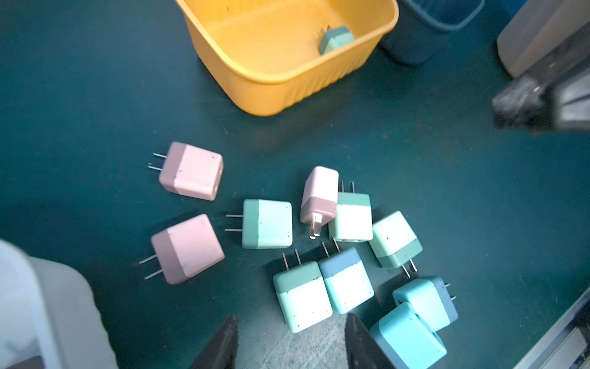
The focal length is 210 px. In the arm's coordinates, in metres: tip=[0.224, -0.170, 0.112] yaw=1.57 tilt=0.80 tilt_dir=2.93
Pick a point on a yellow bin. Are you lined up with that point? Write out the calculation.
Yellow bin: pixel (255, 39)
Going straight down, the gripper lands at: (269, 290)
Error right in the image ≈ -0.026 m
Error up in the image ≈ 0.273 m
Image right, in the arm's axes = (cos(yaw), sin(yaw)) = (cos(1.57), sin(1.57)) = (0.001, 1.000)
Image up, in the arm's axes = (-sin(yaw), cos(yaw)) = (-1.000, 0.001)
Move = error right × image right + error up × image up = -0.026 × (0.001, 1.000) + 0.273 × (-1.000, 0.001) = (-0.273, -0.026) m
Target = tip + move = (0.224, -0.170) + (-0.273, -0.026) = (-0.049, -0.196) m
Distance to move = √((-0.273)² + (-0.026)²) = 0.274 m
Lined up (within 0.02 m)? 0.274 ≥ 0.02, so no
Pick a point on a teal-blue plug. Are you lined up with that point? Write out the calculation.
Teal-blue plug: pixel (339, 36)
Going straight down, the gripper lands at: (269, 290)
Error right in the image ≈ 0.076 m
Error up in the image ≈ 0.272 m
Image right, in the arm's axes = (cos(yaw), sin(yaw)) = (cos(1.57), sin(1.57)) = (0.001, 1.000)
Image up, in the arm's axes = (-sin(yaw), cos(yaw)) = (-1.000, 0.001)
Move = error right × image right + error up × image up = 0.076 × (0.001, 1.000) + 0.272 × (-1.000, 0.001) = (-0.272, 0.076) m
Target = tip + move = (0.224, -0.170) + (-0.272, 0.076) = (-0.048, -0.094) m
Distance to move = √((-0.272)² + 0.076²) = 0.282 m
Lined up (within 0.02 m)? 0.282 ≥ 0.02, so no
